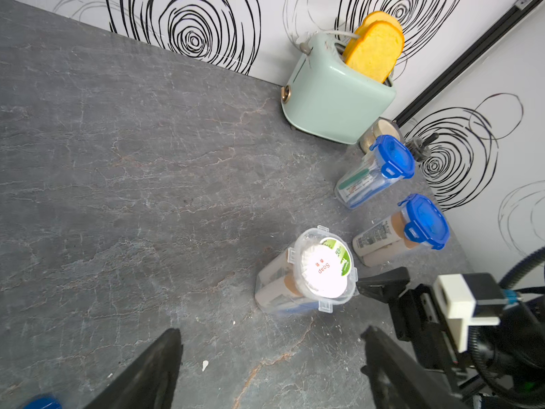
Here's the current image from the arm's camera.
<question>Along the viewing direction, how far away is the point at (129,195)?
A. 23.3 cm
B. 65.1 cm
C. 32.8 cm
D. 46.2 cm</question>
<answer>C</answer>
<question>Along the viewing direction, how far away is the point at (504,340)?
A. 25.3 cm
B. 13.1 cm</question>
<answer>A</answer>
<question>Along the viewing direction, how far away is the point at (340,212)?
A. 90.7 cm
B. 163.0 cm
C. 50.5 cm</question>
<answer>C</answer>
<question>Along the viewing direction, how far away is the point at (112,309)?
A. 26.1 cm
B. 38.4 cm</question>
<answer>A</answer>
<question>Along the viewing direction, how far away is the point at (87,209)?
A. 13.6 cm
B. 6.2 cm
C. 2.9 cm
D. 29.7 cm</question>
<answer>D</answer>
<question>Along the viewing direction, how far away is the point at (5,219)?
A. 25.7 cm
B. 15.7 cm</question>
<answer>A</answer>
